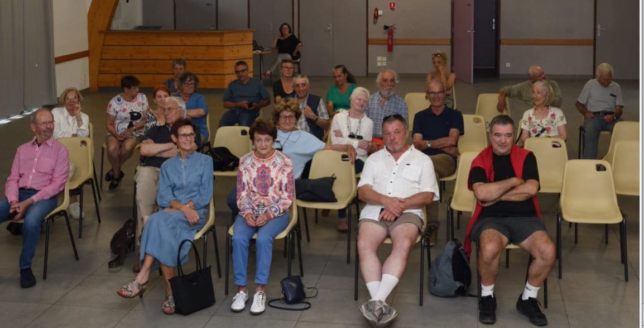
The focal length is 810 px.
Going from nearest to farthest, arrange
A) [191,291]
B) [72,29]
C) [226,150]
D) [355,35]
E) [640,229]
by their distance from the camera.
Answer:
[640,229]
[191,291]
[226,150]
[72,29]
[355,35]

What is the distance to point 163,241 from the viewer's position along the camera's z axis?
5.04 m

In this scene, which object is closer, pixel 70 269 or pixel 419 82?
pixel 70 269

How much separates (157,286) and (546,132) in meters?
3.65

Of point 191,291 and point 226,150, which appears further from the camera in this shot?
point 226,150

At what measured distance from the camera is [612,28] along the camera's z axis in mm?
16453

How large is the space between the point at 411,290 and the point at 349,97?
3252 millimetres

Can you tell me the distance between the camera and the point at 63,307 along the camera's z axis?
4992 millimetres

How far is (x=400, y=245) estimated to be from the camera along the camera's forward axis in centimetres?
487

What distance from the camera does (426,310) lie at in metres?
4.86

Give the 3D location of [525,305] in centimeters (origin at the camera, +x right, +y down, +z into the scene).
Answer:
(119, 83, 474)

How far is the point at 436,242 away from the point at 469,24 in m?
10.1

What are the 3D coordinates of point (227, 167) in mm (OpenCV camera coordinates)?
(-770, 32, 6586)

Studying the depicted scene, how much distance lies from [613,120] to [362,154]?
303cm

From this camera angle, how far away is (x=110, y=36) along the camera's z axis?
1512cm

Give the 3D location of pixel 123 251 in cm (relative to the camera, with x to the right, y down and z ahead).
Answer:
(-140, 61, 570)

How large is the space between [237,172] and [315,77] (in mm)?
11946

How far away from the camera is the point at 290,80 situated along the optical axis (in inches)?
323

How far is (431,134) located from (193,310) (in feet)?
9.05

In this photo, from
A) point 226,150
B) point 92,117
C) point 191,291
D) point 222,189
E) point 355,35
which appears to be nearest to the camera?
point 191,291

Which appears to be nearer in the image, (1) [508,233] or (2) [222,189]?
(1) [508,233]

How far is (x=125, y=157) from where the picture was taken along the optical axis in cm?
779

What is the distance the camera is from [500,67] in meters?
17.1
